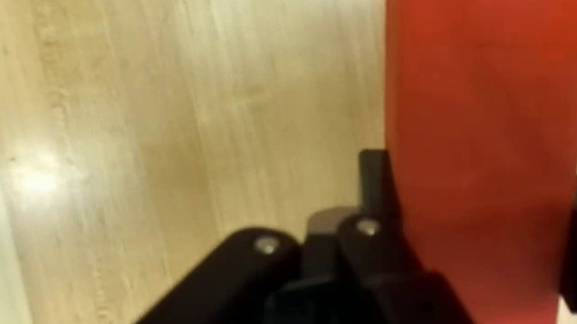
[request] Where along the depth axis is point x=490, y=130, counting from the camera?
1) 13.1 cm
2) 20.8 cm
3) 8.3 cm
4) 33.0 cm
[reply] 1)
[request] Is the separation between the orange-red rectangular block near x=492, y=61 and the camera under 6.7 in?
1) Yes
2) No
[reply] 1)
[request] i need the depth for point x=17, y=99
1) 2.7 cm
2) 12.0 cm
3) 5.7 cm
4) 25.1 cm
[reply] 4)
